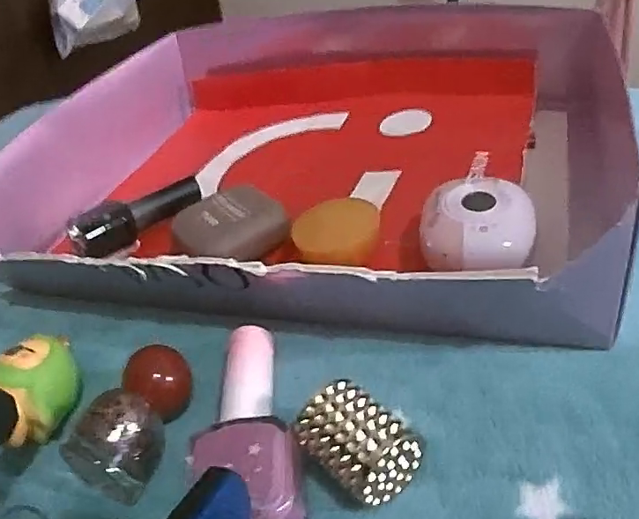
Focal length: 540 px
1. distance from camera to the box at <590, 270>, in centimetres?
14.4 centimetres
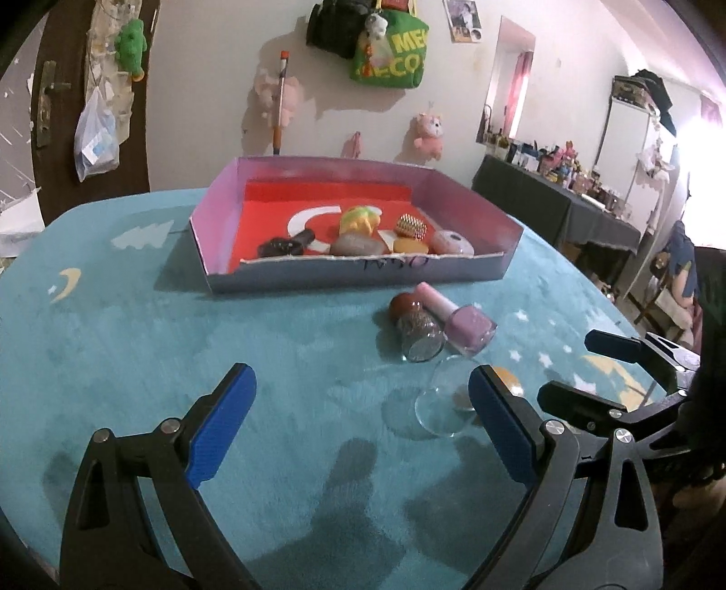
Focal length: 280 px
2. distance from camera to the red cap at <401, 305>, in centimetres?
20.8 centimetres
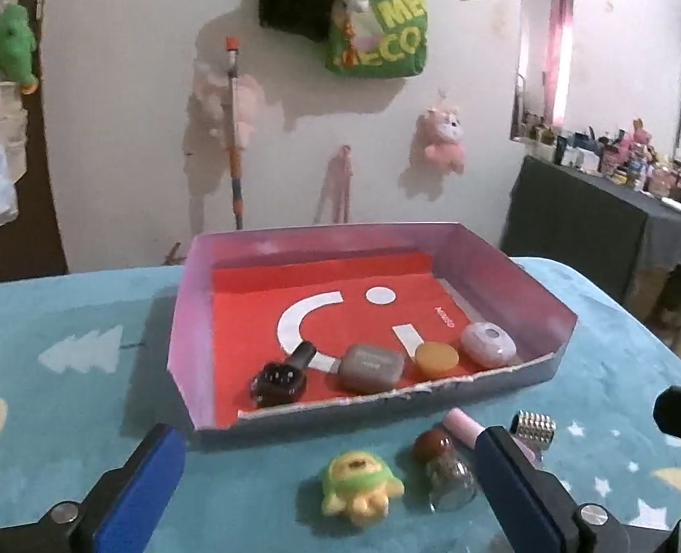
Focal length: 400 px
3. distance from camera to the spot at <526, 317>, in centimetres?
36.4 centimetres
